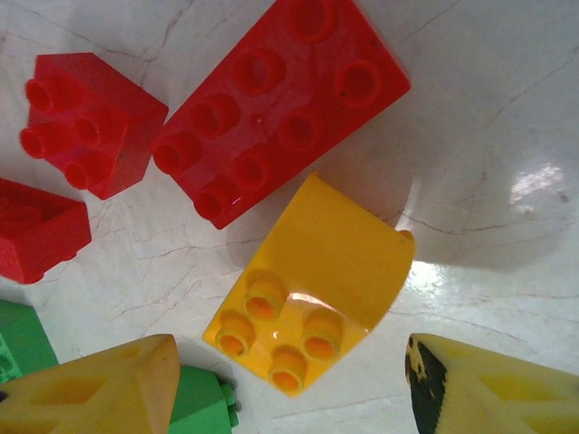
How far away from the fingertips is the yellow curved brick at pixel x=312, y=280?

Roughly 0.022 m

